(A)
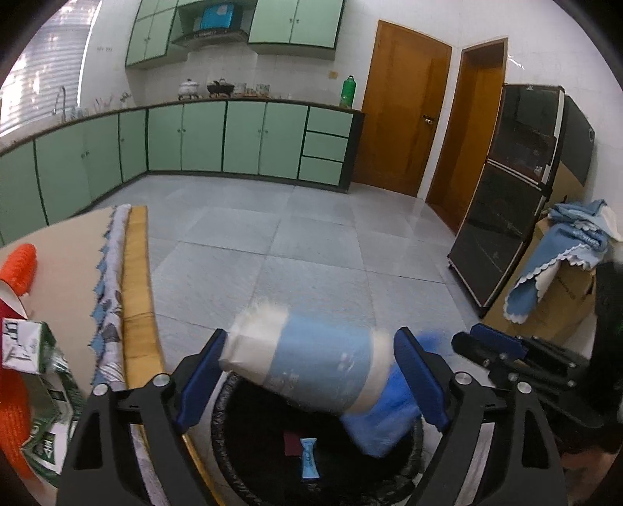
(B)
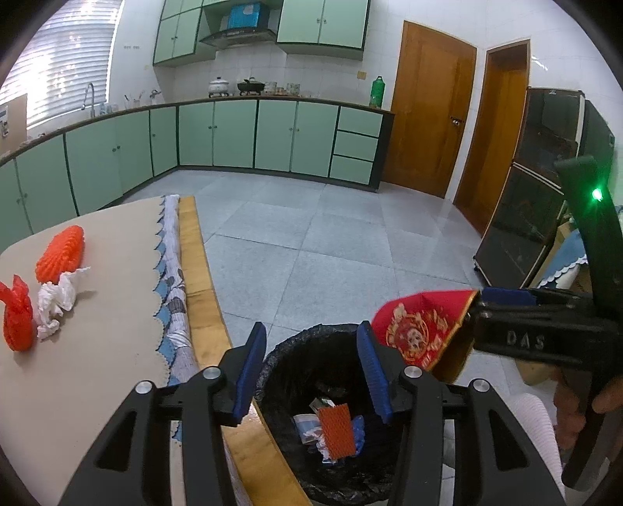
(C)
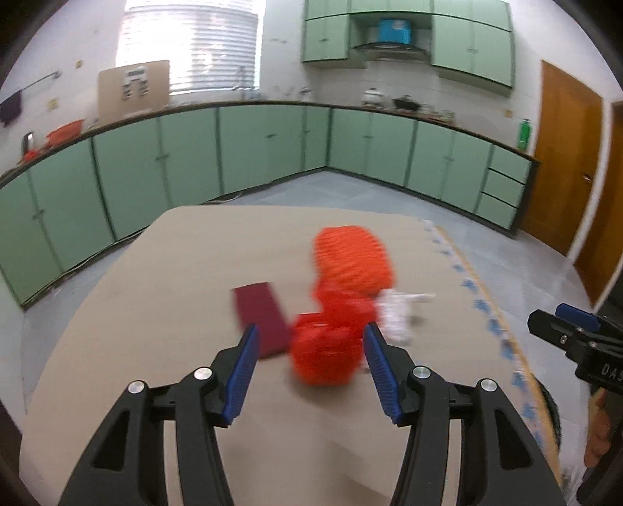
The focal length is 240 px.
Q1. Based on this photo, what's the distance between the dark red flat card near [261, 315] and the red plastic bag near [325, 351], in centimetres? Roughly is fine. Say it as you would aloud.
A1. Eight centimetres

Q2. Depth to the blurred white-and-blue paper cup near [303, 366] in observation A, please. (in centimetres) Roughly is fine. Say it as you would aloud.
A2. Ten centimetres

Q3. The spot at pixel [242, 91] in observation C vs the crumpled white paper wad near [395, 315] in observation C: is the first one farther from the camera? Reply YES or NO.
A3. YES

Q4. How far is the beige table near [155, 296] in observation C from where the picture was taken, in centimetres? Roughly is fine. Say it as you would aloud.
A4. Twenty-four centimetres

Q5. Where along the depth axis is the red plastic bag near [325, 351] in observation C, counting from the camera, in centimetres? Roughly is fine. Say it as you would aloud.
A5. Sixteen centimetres

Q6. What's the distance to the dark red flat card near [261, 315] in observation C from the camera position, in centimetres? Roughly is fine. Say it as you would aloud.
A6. Twenty-two centimetres

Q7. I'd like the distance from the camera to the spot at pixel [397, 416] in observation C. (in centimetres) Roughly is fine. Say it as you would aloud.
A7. Six centimetres

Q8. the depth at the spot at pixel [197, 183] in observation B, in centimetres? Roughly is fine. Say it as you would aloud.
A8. One hundred eighty-eight centimetres

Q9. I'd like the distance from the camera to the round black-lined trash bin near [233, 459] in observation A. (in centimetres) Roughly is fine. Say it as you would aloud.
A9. Twenty-five centimetres

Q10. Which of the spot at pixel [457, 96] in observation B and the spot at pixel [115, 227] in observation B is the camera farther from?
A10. The spot at pixel [457, 96] in observation B

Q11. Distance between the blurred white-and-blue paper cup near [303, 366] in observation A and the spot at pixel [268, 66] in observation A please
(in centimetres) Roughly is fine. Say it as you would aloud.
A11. Two hundred seventy-six centimetres

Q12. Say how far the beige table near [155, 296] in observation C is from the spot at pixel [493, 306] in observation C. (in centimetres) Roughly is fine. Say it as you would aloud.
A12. Forty-two centimetres

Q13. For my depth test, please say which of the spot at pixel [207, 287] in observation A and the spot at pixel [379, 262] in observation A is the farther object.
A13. The spot at pixel [379, 262] in observation A

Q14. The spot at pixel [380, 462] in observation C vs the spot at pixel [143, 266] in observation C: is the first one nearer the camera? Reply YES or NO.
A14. YES

